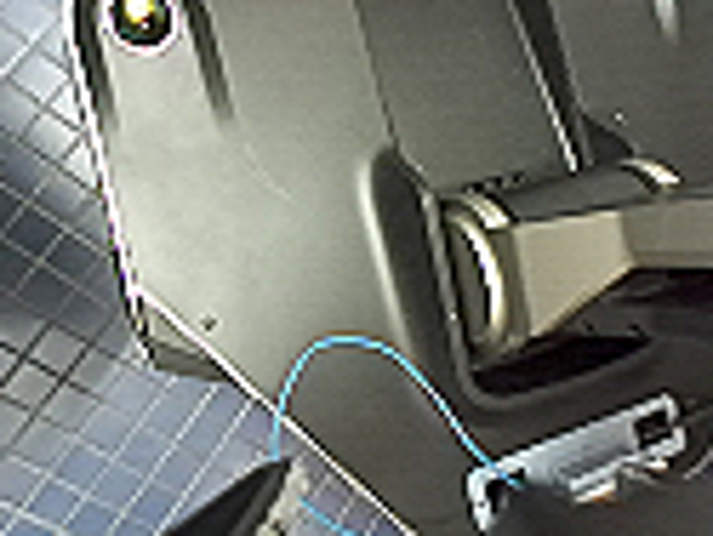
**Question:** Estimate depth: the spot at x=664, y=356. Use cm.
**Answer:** 47.7

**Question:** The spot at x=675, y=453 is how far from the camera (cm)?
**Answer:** 46.8

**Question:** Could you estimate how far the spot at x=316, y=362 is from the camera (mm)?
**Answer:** 386

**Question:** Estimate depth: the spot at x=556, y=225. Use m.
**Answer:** 0.292

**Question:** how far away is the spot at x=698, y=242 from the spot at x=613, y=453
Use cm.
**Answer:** 29.6

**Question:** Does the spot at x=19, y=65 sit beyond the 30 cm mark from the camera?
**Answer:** Yes.

